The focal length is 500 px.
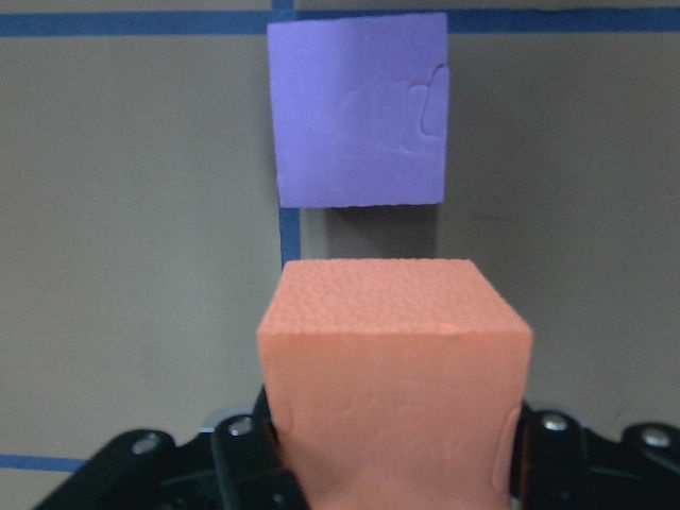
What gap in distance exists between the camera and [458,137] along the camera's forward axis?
0.226 m

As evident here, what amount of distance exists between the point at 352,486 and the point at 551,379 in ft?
0.573

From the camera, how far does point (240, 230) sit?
246mm

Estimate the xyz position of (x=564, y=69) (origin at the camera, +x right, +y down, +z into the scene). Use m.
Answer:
(0.094, -0.080, 0.216)

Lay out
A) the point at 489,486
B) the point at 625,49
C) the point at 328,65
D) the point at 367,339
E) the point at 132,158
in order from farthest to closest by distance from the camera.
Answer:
the point at 132,158 → the point at 625,49 → the point at 328,65 → the point at 367,339 → the point at 489,486

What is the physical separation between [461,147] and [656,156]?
87mm

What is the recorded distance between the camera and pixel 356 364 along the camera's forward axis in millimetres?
108

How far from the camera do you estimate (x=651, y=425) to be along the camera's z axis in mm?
103

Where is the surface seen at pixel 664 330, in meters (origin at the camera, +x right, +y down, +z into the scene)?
(0.158, 0.039, 0.247)

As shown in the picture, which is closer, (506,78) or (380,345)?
(380,345)

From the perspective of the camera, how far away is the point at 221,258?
25.1 centimetres

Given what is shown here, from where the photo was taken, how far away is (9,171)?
0.801ft

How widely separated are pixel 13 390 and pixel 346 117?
253 mm

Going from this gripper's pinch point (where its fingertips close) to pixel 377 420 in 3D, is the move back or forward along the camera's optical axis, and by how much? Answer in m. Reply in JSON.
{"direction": "back", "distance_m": 0.047}

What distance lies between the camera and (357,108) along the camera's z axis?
0.544 feet

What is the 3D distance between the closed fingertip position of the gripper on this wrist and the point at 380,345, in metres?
0.057

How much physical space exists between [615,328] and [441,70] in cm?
16.6

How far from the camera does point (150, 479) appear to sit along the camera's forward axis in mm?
90

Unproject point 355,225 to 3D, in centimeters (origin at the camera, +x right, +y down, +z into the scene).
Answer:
(0.3, -1.3, 24.1)

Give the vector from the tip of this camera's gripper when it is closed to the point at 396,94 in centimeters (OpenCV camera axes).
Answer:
(0.4, -9.1, 0.5)

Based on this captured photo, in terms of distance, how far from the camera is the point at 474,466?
11.5 centimetres

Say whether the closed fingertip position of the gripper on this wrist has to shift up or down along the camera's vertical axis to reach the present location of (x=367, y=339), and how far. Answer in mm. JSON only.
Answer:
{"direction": "up", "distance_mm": 20}

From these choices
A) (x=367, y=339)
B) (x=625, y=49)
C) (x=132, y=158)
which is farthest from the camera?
(x=132, y=158)

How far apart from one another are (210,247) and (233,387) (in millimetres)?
80

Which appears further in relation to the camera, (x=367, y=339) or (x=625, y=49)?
(x=625, y=49)

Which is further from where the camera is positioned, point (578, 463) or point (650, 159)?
point (650, 159)
